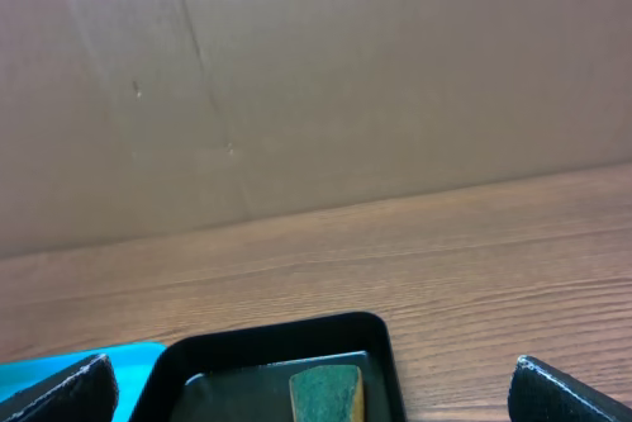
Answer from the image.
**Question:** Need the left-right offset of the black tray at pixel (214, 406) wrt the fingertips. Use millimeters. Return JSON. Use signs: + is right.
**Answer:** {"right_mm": -77}

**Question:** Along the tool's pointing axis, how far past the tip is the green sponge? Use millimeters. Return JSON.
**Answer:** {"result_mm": 140}

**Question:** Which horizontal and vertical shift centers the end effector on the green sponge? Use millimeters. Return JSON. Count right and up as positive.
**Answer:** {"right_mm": 11, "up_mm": -147}

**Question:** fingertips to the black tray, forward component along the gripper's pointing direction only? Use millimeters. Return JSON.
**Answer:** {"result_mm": 165}

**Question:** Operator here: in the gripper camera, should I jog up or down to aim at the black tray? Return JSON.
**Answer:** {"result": "down"}

